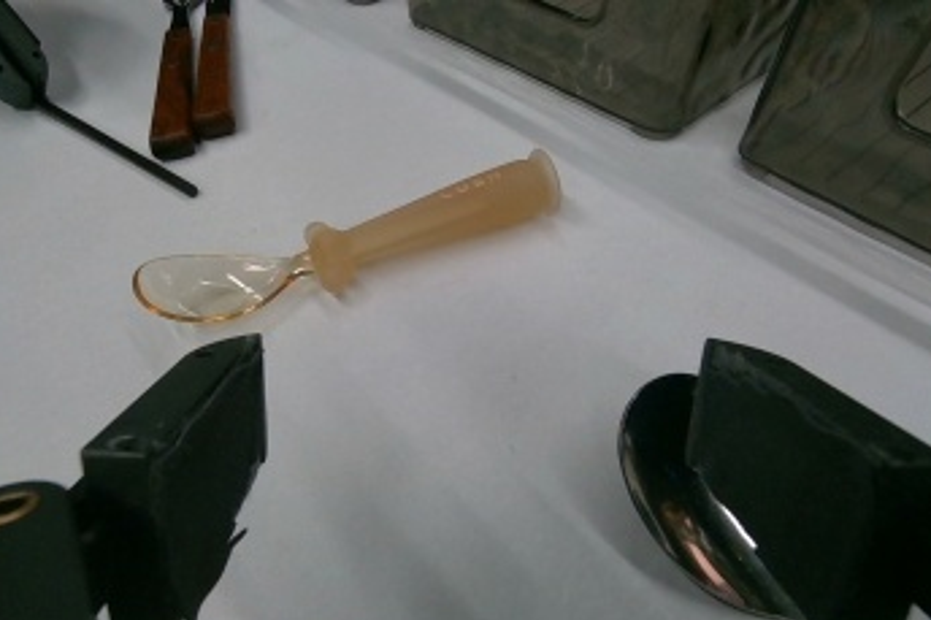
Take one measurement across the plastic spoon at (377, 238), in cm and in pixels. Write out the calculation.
True size ~ 13.4 cm
Edges: (143, 305), (560, 186)
Apparent size = sqrt((560 - 143)**2 + (305 - 186)**2) = 434 px
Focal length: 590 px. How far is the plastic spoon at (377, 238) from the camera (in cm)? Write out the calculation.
Distance = focal length * true size / apparent size = 590 * 13.4 / 434 = 18.2 cm
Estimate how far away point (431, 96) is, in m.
0.24
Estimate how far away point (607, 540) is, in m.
0.13
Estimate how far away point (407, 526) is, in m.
0.13
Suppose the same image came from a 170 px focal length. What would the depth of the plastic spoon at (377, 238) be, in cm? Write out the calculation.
Distance = focal length * true size / apparent size = 170 * 13.4 / 434 = 5.2 cm
